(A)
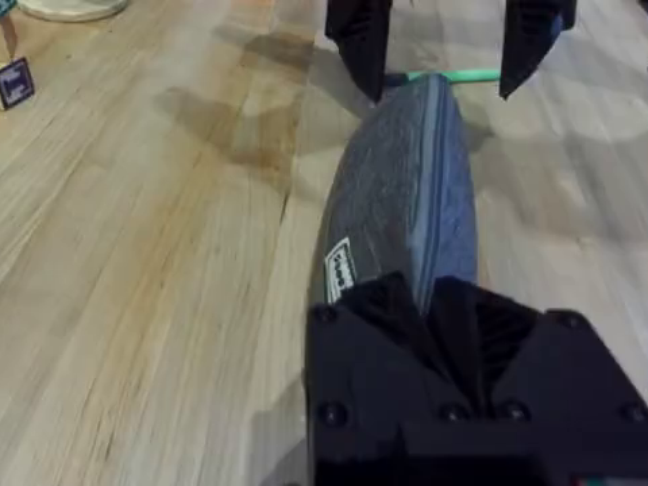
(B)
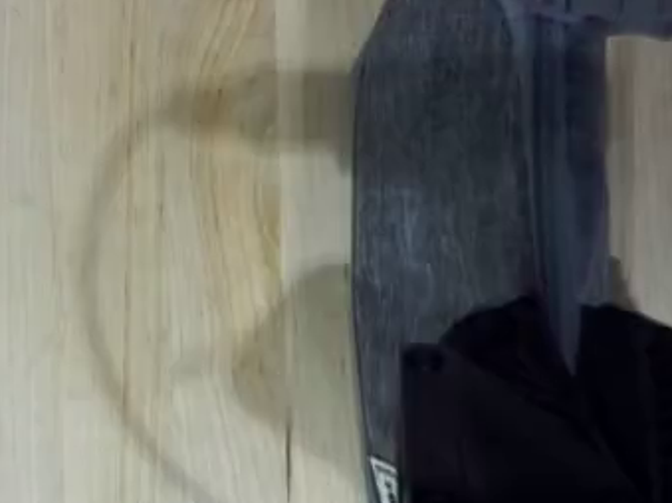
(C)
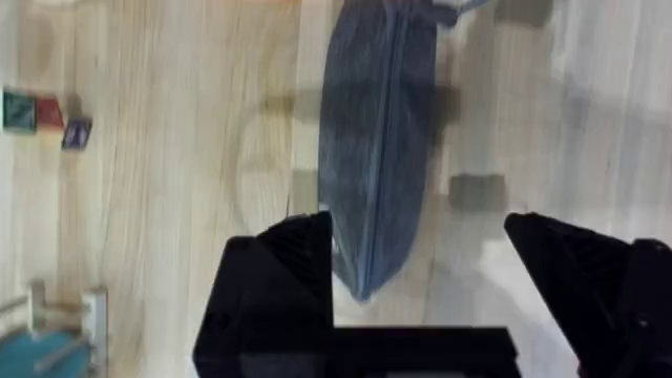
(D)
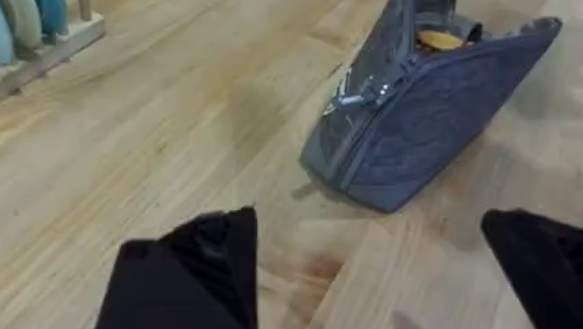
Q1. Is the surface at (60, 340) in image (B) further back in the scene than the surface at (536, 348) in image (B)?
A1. Yes.

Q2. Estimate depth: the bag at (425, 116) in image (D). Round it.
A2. Seen from the camera, the bag at (425, 116) in image (D) lies at a depth of 0.32m.

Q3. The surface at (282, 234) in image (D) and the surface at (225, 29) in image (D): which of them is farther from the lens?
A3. Looking at the surface at (282, 234) in image (D) and the surface at (225, 29) in image (D), the one further back is the surface at (225, 29) in image (D).

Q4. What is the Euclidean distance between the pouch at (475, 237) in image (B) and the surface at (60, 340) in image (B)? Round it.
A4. As the crow flies, the pouch at (475, 237) in image (B) to the surface at (60, 340) in image (B) is 0.18m.

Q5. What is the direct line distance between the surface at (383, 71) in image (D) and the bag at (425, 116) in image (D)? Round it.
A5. The distance separating the surface at (383, 71) in image (D) and the bag at (425, 116) in image (D) is roughly 0.04m.

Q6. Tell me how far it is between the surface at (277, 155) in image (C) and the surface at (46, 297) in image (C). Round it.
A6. The estimated distance from the surface at (46, 297) in image (C) to the surface at (277, 155) in image (C) is 0.28m.

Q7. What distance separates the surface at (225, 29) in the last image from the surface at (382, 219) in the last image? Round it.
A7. The real-world distance between the surface at (225, 29) in the last image and the surface at (382, 219) in the last image is approximately 0.23m.

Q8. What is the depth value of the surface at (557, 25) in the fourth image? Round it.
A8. Looking through the camera, the surface at (557, 25) in the fourth image is about 0.37m away.

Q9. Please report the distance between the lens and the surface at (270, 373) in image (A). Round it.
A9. The estimated depth of the surface at (270, 373) in image (A) from the camera is 0.24m.

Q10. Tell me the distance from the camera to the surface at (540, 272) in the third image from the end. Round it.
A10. The surface at (540, 272) in the third image from the end appears at a camera distance of 0.19m.

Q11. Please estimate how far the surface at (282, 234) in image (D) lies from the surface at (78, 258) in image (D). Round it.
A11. From the surface at (282, 234) in image (D) to the surface at (78, 258) in image (D) it is 0.12m.

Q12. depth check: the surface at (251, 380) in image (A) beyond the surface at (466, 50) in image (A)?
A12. No.

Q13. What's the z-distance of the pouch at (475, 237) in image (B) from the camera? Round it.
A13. Looking through the camera, the pouch at (475, 237) in image (B) is about 0.19m away.

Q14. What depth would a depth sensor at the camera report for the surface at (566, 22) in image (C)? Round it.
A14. Measured from the camera, the surface at (566, 22) in image (C) is 0.32m away.

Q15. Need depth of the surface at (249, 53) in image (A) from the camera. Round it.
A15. From the lens, the surface at (249, 53) in image (A) is about 0.44m away.

